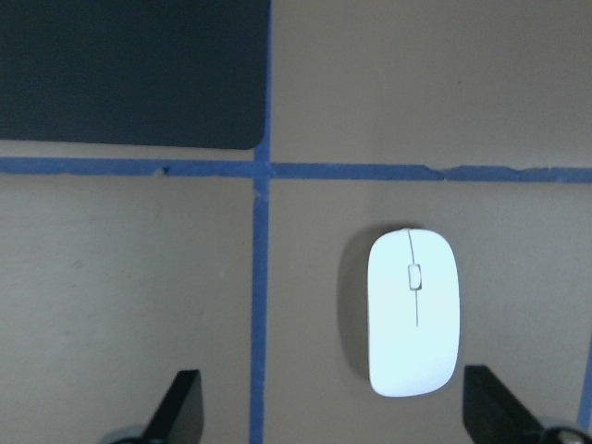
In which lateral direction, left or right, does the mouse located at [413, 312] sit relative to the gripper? right
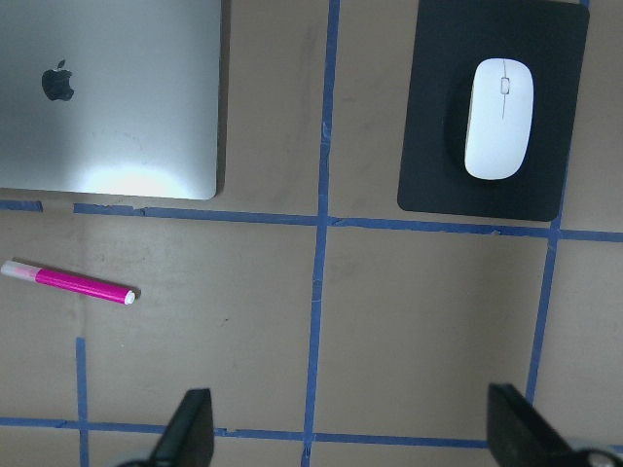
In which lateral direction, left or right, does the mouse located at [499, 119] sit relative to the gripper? right
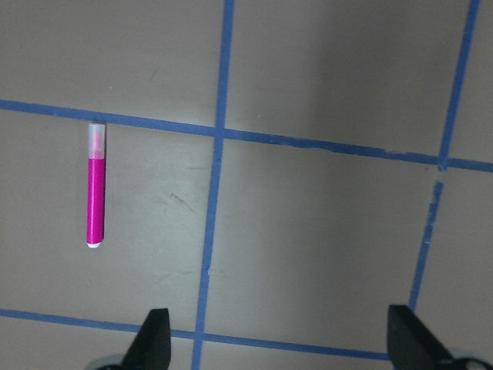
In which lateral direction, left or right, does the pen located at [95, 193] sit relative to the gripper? left
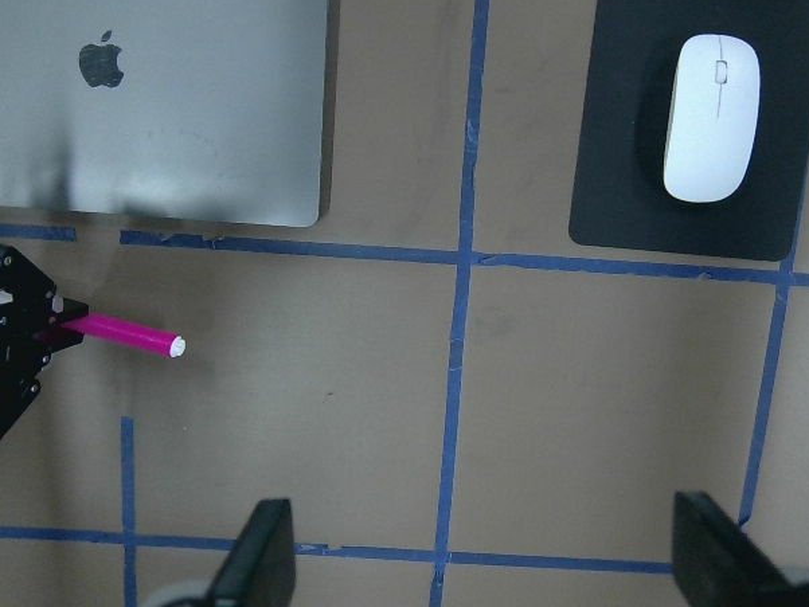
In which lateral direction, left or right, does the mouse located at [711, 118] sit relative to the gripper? right
